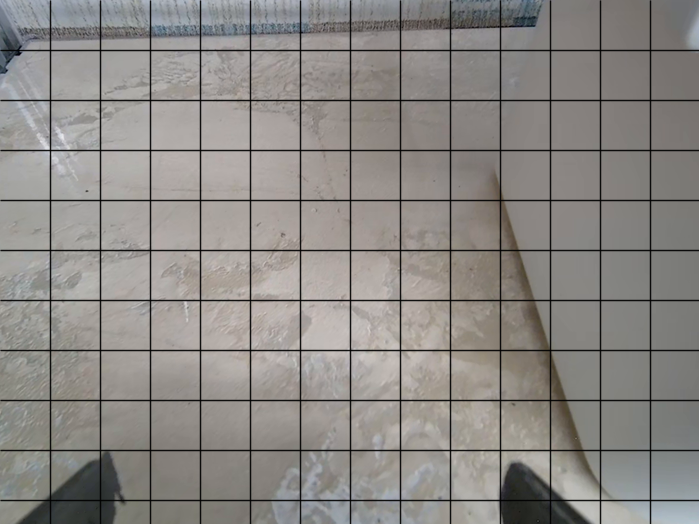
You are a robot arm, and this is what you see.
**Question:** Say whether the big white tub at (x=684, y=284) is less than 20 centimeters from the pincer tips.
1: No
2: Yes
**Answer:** 2

